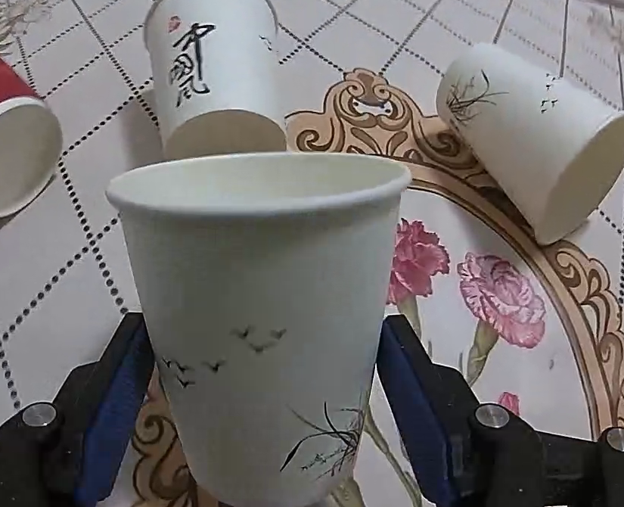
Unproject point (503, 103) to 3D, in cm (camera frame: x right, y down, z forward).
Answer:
(8.7, -6.5, 18.9)

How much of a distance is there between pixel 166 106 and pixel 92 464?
153 mm

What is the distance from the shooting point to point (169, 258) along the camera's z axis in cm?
7.9

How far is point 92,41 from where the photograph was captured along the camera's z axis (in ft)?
0.926

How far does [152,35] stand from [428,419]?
206 millimetres

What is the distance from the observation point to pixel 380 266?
0.091 metres

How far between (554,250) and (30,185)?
0.852 ft

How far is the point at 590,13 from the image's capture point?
37.9 centimetres

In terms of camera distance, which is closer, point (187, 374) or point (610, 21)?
point (187, 374)

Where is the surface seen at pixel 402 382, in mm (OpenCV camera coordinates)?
(19, 28, 96)

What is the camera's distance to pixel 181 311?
84 mm

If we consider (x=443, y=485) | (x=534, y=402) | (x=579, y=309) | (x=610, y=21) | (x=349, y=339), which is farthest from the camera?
(x=610, y=21)

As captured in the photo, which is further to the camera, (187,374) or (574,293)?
(574,293)

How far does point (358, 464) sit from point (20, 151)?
0.192m

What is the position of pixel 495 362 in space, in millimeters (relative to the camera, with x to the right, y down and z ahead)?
(74, 45, 174)

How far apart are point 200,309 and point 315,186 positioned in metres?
0.066

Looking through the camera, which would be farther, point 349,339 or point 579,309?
point 579,309

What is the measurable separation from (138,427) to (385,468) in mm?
88

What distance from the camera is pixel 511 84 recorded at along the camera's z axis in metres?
0.188

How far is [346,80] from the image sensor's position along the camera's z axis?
267 mm

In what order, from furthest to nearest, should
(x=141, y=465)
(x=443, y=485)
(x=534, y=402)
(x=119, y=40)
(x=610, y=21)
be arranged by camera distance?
(x=610, y=21) > (x=119, y=40) > (x=534, y=402) > (x=141, y=465) > (x=443, y=485)

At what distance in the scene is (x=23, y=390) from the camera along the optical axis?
0.151 m

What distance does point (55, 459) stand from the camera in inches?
2.41
